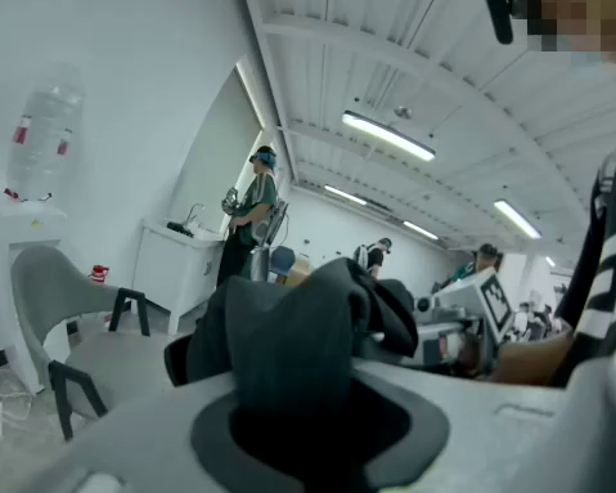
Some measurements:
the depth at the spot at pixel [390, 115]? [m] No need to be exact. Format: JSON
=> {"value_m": 2.2}
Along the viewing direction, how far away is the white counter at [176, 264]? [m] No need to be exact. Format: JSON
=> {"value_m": 1.3}
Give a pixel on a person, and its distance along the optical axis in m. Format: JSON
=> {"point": [252, 213], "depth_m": 1.5}
